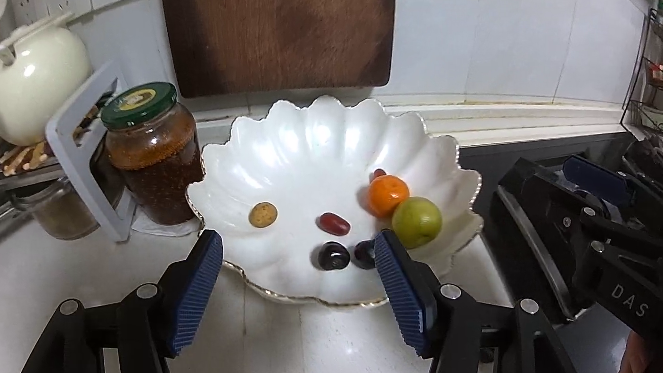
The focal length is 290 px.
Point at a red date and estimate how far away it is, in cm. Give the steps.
Position in the image: (334, 222)
Edge pixels: (318, 217), (349, 232)
Span in pixels = sqrt((349 - 318)^2 + (232 - 217)^2) = 34 px
True span: about 3.4 cm
Distance from the camera = focal length * true span / span in pixels = 290 * 3.4 / 34 = 29.0 cm
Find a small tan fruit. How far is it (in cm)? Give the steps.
Position in the image: (262, 214)
Edge pixels: (252, 225), (273, 205)
Span in pixels = sqrt((273 - 252)^2 + (225 - 205)^2) = 29 px
True span: about 3.0 cm
Distance from the camera = focal length * true span / span in pixels = 290 * 3.0 / 29 = 30.0 cm
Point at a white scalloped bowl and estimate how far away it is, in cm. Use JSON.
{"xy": [301, 141], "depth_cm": 37.8}
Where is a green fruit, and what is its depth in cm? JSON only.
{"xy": [417, 221], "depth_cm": 23.5}
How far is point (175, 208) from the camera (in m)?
0.29
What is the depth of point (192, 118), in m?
0.29
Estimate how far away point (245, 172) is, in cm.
33.3
